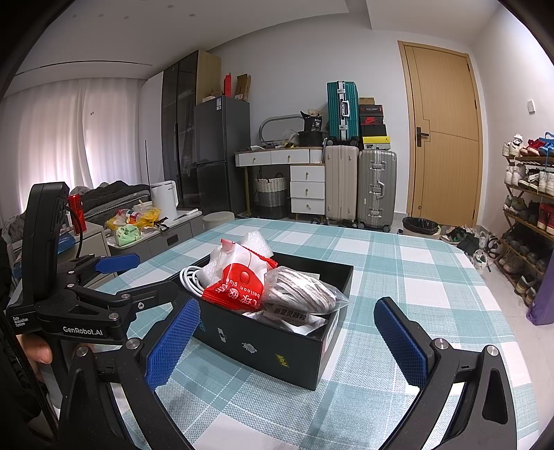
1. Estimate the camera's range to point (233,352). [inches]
About 7.3 in from the camera.
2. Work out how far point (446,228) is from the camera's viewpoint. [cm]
Estimated at 182.6 cm.
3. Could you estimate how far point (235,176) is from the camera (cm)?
Point (235,176) sits about 229.7 cm away.
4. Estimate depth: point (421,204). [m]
1.986 m, roughly.
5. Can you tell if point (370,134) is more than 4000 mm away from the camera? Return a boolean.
false
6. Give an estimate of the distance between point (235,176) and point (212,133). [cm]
Estimated: 59.4 cm.
